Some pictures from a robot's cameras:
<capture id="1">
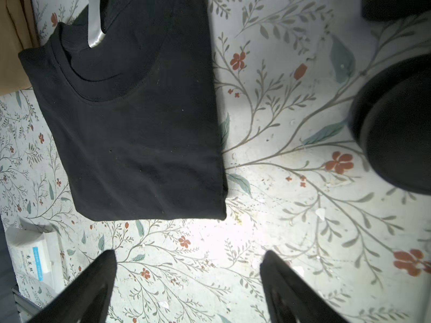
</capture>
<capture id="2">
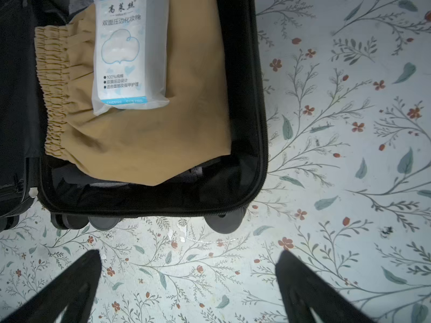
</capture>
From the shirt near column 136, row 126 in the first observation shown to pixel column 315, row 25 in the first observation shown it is 165 mm.
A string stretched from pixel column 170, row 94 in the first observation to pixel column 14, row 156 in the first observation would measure 413 mm.
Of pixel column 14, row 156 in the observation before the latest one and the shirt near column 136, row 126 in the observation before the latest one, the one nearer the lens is the shirt near column 136, row 126 in the observation before the latest one.
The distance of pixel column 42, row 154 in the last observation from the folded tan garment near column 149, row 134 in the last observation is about 185 mm.
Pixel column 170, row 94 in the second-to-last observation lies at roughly 159 mm from the camera.
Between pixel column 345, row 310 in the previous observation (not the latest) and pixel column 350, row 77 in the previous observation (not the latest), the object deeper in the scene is pixel column 345, row 310 in the previous observation (not the latest).
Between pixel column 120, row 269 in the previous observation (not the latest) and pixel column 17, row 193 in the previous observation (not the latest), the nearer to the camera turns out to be pixel column 120, row 269 in the previous observation (not the latest).
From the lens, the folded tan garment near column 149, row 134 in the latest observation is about 204 mm away.
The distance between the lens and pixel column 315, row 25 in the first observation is 136 mm.
